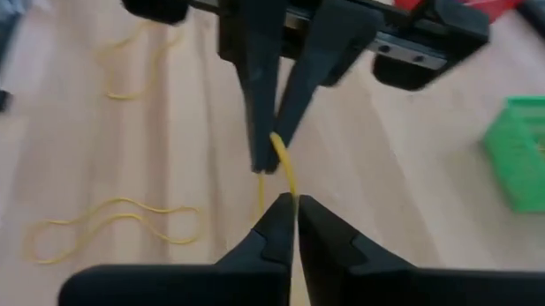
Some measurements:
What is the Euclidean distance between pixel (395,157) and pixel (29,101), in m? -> 0.399
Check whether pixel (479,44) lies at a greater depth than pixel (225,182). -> No.
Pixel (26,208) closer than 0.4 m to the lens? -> Yes.
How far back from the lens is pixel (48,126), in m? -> 0.294
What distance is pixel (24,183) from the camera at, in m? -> 0.261
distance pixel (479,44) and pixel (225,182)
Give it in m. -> 0.216
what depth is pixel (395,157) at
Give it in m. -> 0.304
